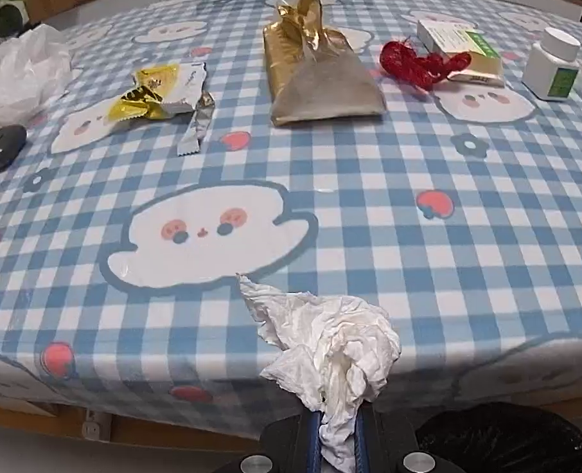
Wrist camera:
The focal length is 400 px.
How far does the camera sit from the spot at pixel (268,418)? 21.2 cm.
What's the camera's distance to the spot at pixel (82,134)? 31.5 cm.
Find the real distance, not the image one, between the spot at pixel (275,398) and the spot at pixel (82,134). 28.2 cm.
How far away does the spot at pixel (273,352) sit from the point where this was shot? 17.7 cm.
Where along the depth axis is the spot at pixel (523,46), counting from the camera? 39.5 cm.
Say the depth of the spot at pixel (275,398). 19.3 cm.
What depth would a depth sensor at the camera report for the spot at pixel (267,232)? 22.1 cm.
